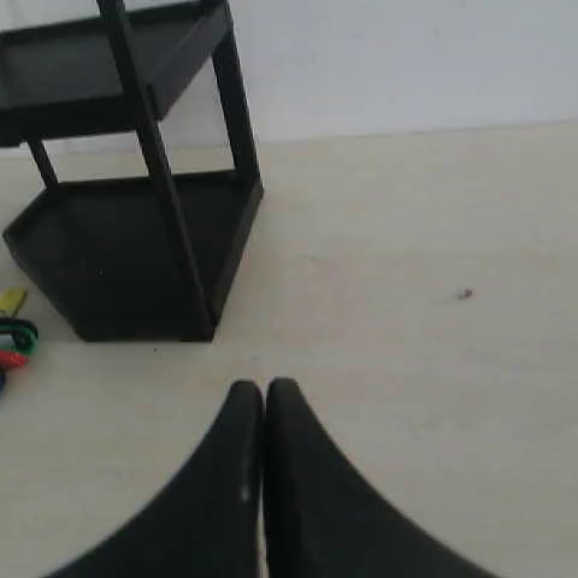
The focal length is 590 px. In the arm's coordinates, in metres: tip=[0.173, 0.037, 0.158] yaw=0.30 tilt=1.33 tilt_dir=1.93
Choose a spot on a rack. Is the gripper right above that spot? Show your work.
Rack: at (134, 258)
Spot straight below the gripper: below the picture
Gap right in the picture ≈ -0.147 m
Gap up in the picture ≈ 0.343 m
Picture right, in the arm's axes = (cos(yaw), sin(yaw)) = (cos(0.30), sin(0.30)) = (0.955, 0.296)
Picture up, in the arm's axes = (-sin(yaw), cos(yaw)) = (-0.296, 0.955)
Move = gap right × picture right + gap up × picture up = -0.147 × (0.955, 0.296) + 0.343 × (-0.296, 0.955) = (-0.242, 0.284) m
Target = tip + move = (0.173, 0.037) + (-0.242, 0.284) = (-0.069, 0.321) m
Length of the move = √((-0.242)² + 0.284²) = 0.373 m
Lined up (within 0.02 m)? 0.373 ≥ 0.02, so no
